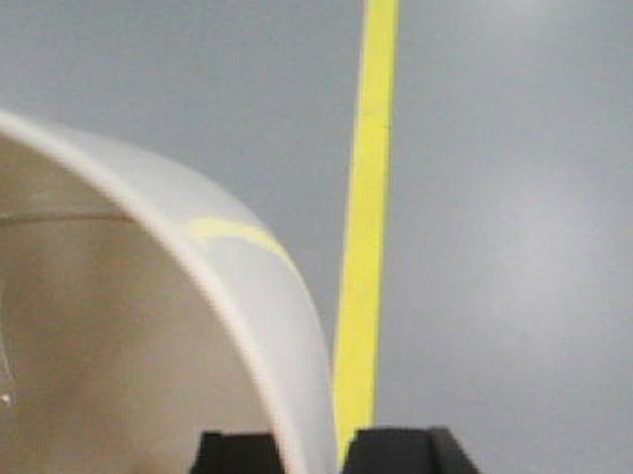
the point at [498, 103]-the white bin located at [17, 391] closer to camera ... The white bin located at [17, 391]
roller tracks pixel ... Not in view
